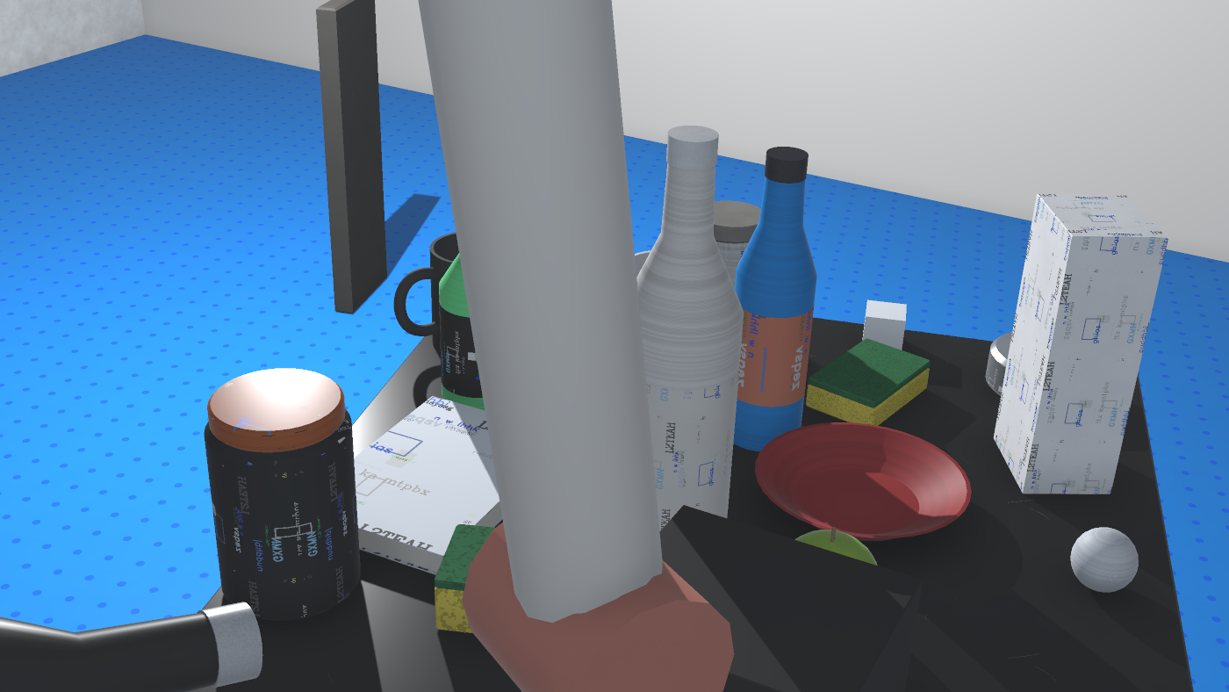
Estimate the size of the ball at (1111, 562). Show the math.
Real size ≈ 4.2 cm
Endpoints: (1074, 544), (1134, 574)
Size in pixels = √((1134 - 1074)² + (574 - 544)²) = 67 px
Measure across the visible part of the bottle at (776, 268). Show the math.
Real size ≈ 23.2 cm
Endpoints: (763, 447), (786, 146)
Size in pixels = √((786 - 763)² + (447 - 146)²) = 302 px
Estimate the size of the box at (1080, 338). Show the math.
Real size ≈ 22.1 cm
Endpoints: (1053, 493), (1106, 195)
Size in pixels = √((1106 - 1053)² + (493 - 195)²) = 303 px
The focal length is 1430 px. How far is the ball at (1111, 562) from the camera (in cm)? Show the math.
Distance = focal length × real size / size in pixels = 1430 × 4.2 / 67 = 89.6 cm
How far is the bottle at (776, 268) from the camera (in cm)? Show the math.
Distance = focal length × real size / size in pixels = 1430 × 23.2 / 302 = 109.9 cm
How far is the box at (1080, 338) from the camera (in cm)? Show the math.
Distance = focal length × real size / size in pixels = 1430 × 22.1 / 303 = 104.3 cm
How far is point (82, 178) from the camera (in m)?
3.540
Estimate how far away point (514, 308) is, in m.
0.539
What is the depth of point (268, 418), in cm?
85.2
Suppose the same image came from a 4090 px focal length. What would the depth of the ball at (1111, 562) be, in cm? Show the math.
Distance = focal length × real size / size in pixels = 4090 × 4.2 / 67 = 256.4 cm
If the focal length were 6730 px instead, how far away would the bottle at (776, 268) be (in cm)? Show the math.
Distance = focal length × real size / size in pixels = 6730 × 23.2 / 302 = 517.0 cm
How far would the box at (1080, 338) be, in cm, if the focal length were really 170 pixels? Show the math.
Distance = focal length × real size / size in pixels = 170 × 22.1 / 303 = 12.4 cm
